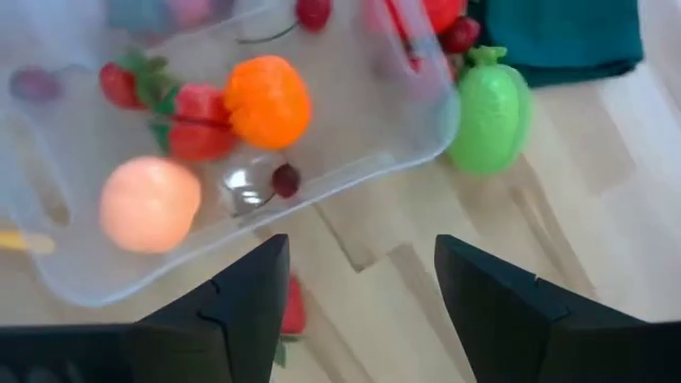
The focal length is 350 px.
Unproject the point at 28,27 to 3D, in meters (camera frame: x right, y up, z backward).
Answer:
(-0.192, 0.101, -0.212)

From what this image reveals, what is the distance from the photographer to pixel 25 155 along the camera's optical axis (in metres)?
0.215

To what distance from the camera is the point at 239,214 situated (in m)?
0.229

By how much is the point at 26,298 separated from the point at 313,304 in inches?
7.20

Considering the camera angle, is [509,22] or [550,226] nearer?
[509,22]

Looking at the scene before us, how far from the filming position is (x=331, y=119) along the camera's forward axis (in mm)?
233

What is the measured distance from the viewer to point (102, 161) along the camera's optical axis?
0.219 metres

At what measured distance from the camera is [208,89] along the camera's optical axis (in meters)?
0.189

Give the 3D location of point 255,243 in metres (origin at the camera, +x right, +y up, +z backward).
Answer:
(-0.056, -0.035, -0.232)

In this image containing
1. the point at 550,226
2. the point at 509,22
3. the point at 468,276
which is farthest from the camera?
the point at 550,226

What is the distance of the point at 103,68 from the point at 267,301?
18.4 cm

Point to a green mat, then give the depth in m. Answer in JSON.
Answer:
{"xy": [563, 38], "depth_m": 0.237}

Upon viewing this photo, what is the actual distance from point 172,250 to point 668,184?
36.4 cm

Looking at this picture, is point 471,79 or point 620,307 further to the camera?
point 620,307

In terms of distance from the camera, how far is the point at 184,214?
19.0 cm

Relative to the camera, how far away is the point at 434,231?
0.799 feet

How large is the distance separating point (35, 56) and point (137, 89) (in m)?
0.085

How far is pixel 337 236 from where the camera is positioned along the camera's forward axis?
9.32 inches
